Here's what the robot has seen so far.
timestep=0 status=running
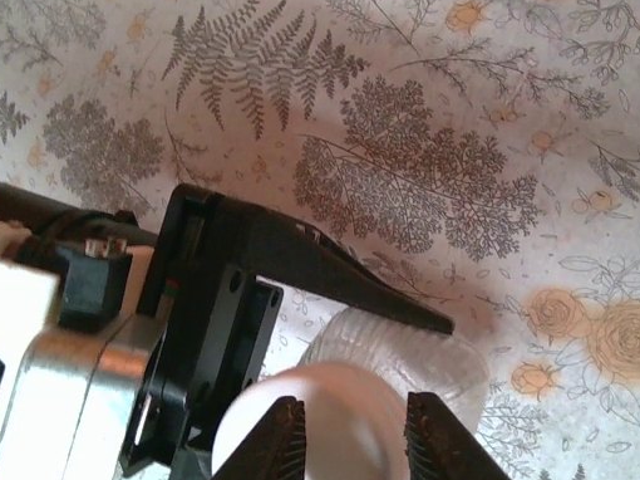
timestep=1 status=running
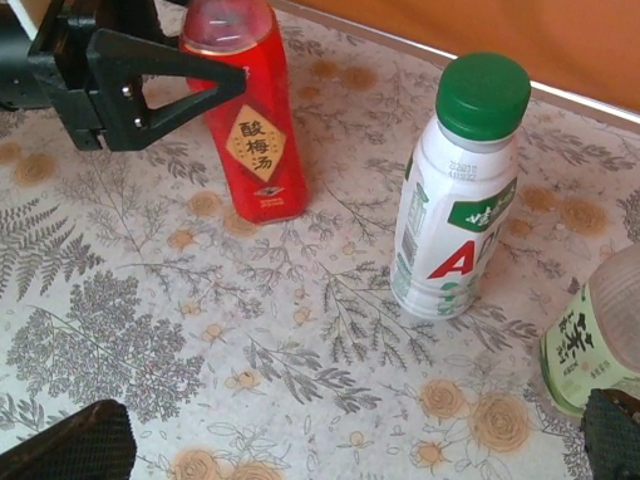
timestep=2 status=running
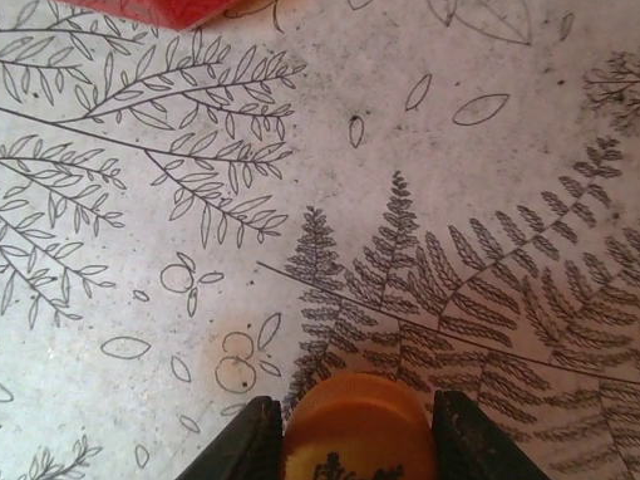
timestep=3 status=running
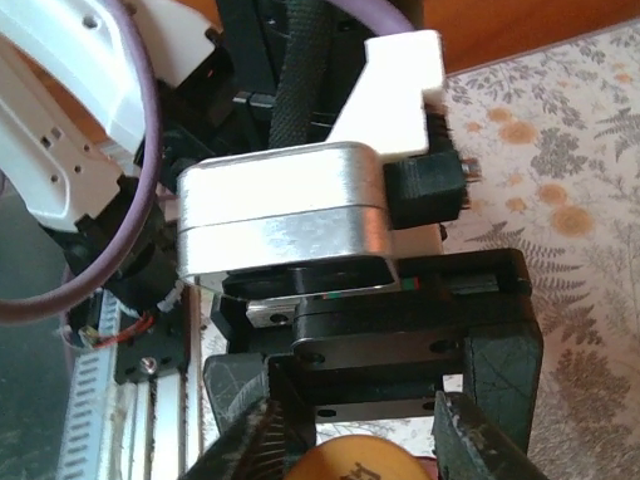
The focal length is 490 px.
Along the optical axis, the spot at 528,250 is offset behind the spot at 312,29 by 31.0cm.
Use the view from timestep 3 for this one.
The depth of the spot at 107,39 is 22.7cm.
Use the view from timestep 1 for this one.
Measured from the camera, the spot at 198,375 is 35.6cm away.
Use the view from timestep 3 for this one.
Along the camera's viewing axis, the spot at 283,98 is 16.8cm out.
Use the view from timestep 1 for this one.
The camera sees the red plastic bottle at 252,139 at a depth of 33.7cm.
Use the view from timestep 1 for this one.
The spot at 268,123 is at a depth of 32.9cm.
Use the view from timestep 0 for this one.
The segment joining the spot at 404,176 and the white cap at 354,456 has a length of 22.9cm.
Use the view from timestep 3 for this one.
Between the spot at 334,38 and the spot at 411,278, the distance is 7.8cm.
